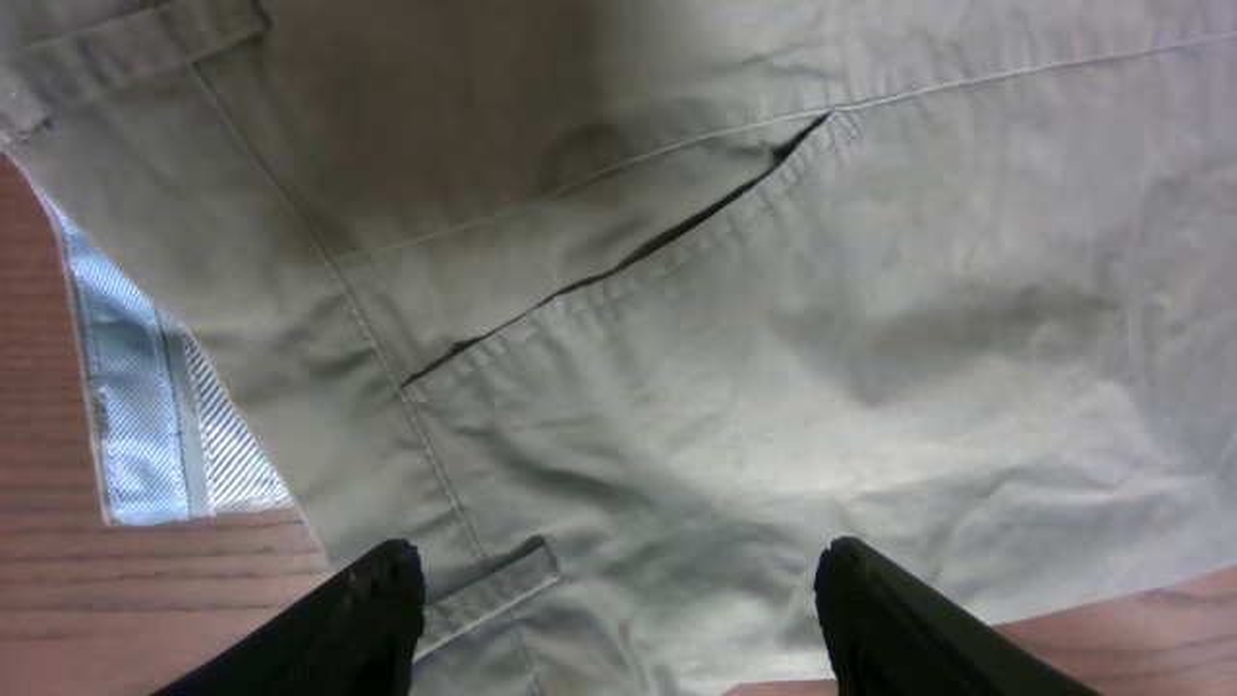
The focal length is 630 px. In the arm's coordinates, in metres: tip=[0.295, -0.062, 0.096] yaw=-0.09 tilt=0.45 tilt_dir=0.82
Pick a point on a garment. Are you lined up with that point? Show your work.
Garment: at (604, 387)
Going straight down, the gripper lands at: (524, 422)
Gap right in the image: about 0.025 m
Gap up in the image: about 0.010 m
Image right, in the arm's axes = (cos(yaw), sin(yaw)) = (cos(-0.09), sin(-0.09)) = (0.996, -0.090)
Image up, in the arm's axes = (-sin(yaw), cos(yaw)) = (0.090, 0.996)
Move = gap right * image right + gap up * image up = 0.025 * (0.996, -0.090) + 0.010 * (0.090, 0.996) = (0.026, 0.008) m
Goal = tip + move = (0.295, -0.062) + (0.026, 0.008) = (0.321, -0.054) m
Length of the move = sqrt(0.026^2 + 0.008^2) = 0.027 m
Lined up (within 0.02 m)? 0.027 >= 0.02, so no
